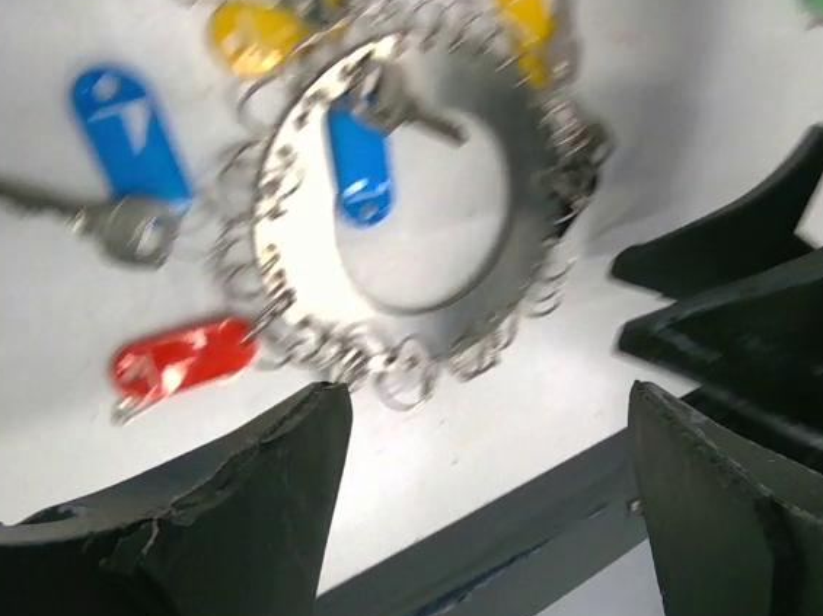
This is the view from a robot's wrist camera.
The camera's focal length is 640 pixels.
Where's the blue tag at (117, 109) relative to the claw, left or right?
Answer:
left
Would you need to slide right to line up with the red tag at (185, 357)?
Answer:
no
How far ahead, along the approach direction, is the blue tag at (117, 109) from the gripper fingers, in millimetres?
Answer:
84 millimeters
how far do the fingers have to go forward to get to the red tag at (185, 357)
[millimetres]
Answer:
49 millimeters
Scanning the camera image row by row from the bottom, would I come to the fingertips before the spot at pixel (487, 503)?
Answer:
no
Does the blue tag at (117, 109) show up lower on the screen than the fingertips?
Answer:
no
